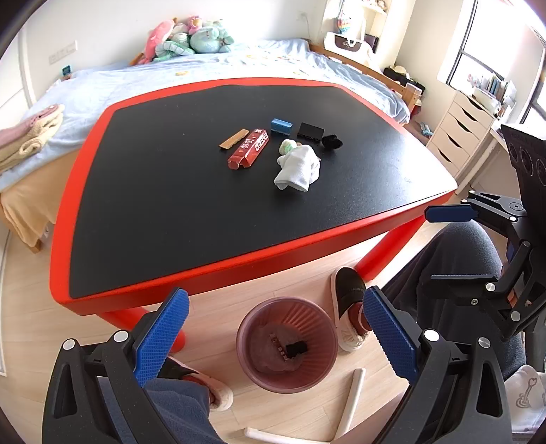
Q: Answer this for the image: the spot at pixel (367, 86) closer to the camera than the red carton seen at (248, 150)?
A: Nope
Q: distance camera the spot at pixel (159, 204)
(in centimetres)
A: About 21.7 centimetres
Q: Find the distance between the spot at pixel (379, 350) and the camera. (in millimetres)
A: About 553 millimetres
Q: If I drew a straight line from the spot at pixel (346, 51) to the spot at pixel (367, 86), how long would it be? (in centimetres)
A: About 79.1 centimetres
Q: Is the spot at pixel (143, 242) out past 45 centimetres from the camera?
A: Nope
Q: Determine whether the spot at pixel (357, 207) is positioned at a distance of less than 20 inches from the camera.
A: Yep
